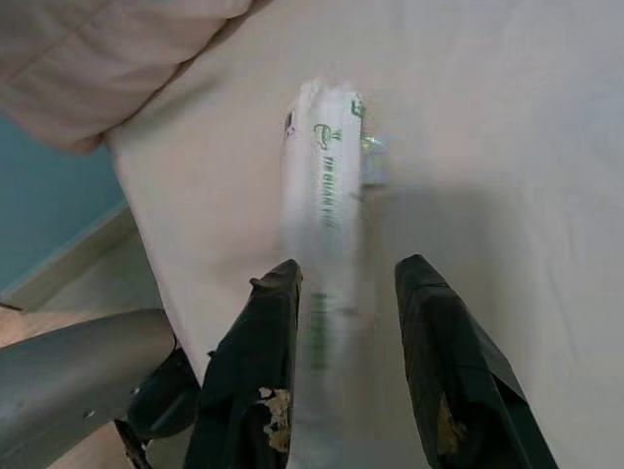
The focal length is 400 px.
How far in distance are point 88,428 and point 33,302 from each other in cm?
81.6

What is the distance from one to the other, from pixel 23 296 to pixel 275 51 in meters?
0.952

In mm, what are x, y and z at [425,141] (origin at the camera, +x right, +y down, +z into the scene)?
(44, -36, 156)

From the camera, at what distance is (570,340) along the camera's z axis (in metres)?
0.111

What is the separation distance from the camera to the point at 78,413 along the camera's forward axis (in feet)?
0.843

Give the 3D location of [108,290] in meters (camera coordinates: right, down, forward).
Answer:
(-0.441, 0.121, 0.867)

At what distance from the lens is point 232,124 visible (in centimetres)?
20.6

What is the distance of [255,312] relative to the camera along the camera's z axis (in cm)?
7.9

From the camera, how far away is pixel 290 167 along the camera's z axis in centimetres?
15.0

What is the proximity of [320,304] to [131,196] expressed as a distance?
13.8 centimetres

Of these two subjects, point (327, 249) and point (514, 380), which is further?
point (327, 249)

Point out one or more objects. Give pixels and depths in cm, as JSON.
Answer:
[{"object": "tube", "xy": [321, 195], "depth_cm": 14.3}]

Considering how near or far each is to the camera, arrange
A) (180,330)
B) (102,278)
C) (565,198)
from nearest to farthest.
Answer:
1. (565,198)
2. (180,330)
3. (102,278)

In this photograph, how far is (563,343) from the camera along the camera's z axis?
0.111 m

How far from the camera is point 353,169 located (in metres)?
0.149

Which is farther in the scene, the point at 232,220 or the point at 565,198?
the point at 232,220

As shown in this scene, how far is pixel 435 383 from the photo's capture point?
0.071 m

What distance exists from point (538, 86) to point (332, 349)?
0.120 metres
